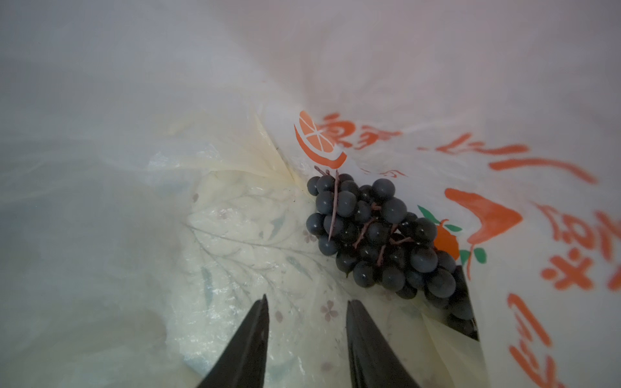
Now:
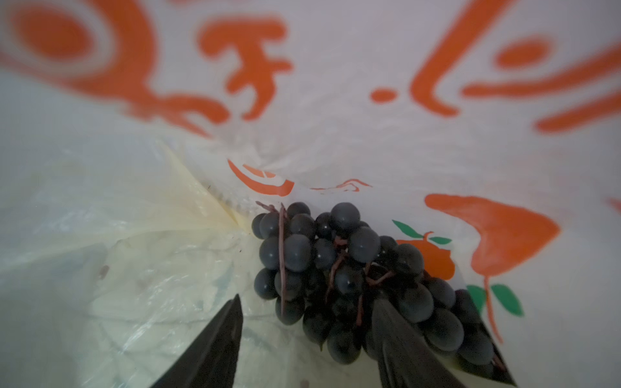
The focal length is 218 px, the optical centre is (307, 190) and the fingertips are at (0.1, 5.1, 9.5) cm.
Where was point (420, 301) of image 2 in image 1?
[428, 258]
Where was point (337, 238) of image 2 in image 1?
[373, 203]
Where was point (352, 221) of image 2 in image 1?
[388, 193]
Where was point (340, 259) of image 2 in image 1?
[372, 220]
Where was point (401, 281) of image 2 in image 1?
[416, 244]
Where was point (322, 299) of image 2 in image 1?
[353, 245]
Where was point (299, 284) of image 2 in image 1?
[341, 227]
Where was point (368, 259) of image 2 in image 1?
[395, 220]
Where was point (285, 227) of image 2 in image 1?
[338, 186]
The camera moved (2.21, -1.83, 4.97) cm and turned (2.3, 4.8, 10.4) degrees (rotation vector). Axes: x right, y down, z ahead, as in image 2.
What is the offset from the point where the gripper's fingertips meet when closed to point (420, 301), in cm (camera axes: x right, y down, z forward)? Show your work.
Match in image 1: (428, 258)
Lens distortion: small
With the camera's turn undone = (428, 258) rotated by (-2.3, -4.8, -10.4) degrees = (417, 244)
Shift in y = 244 - 301 = -57 px
Pixels from centre = 244 - 190 = 54 px
Depth = (focal length * move down - pixels from centre * move ahead) / shift = (218 * (-1.83) - 54 * 4.97) / (-57) = (-398.94 - 268.38) / (-57) = -667.32 / (-57) = 11.7 cm
Right of the camera: about 6.1 cm
Down from the camera: about 5.6 cm
From the fingertips = (right, down, depth) - fingertips = (6.1, 5.6, 11.7) - (0.1, 5.1, 9.5) = (6.0, 0.5, 2.2) cm
Between the fingers? no
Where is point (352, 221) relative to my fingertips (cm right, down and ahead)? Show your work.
Match in image 1: (388, 193)
Lens distortion: small
With the camera's turn undone = (388, 193) rotated by (-2.3, -4.8, -10.4) degrees = (368, 189)
Shift in y = 189 - 221 = -32 px
Pixels from centre = 189 - 190 = -1 px
Depth = (focal length * move down - pixels from centre * move ahead) / shift = (218 * (-1.83) - (-1) * 4.97) / (-32) = (-398.94 - (-4.97)) / (-32) = -393.97 / (-32) = 12.3 cm
Right of the camera = (x - centre x) * depth / focal length = (352 - 307) * 12.3 / 218 = 2.5 cm
Down from the camera = (y - centre y) * depth / focal length = (221 - 190) * 12.3 / 218 = 1.7 cm
From the fingertips = (right, down, depth) - fingertips = (2.5, 1.7, 12.3) - (0.1, 5.1, 9.5) = (2.4, -3.4, 2.8) cm
Between the fingers? no
